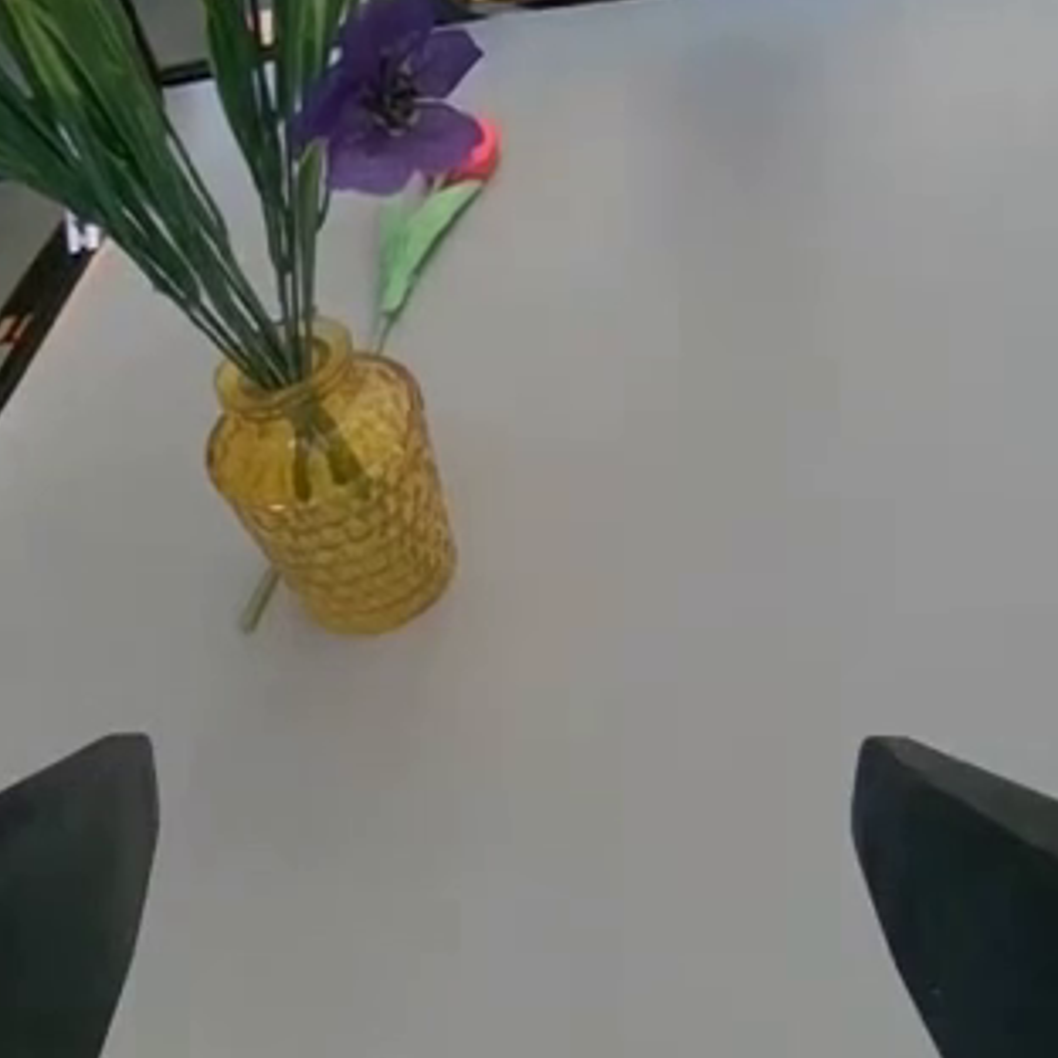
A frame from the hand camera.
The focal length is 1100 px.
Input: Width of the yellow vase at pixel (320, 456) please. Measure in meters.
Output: 0.064 m
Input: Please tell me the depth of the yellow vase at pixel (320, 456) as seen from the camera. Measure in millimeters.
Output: 337 mm
